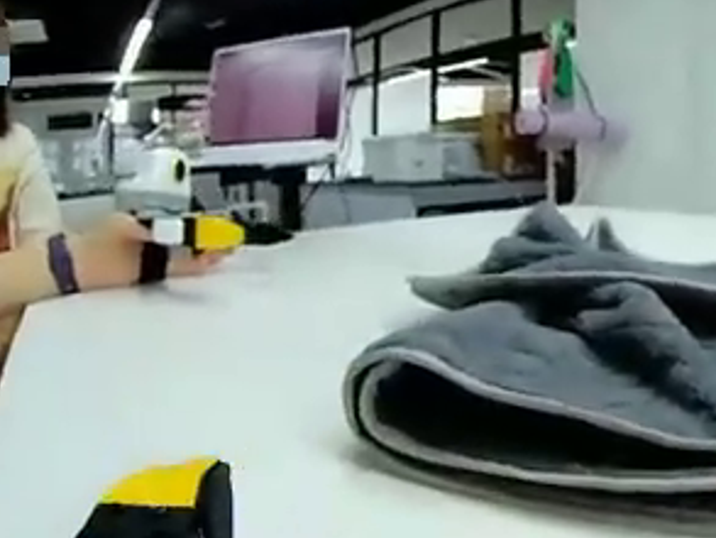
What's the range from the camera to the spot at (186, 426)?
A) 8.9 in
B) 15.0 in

A) 8.9 in

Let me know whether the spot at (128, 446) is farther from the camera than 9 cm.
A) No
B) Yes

B) Yes

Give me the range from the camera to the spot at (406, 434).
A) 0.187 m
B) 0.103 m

A) 0.187 m

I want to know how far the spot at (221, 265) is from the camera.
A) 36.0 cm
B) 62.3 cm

B) 62.3 cm

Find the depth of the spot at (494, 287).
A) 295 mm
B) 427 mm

A) 295 mm

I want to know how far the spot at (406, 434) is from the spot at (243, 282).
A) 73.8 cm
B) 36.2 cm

B) 36.2 cm

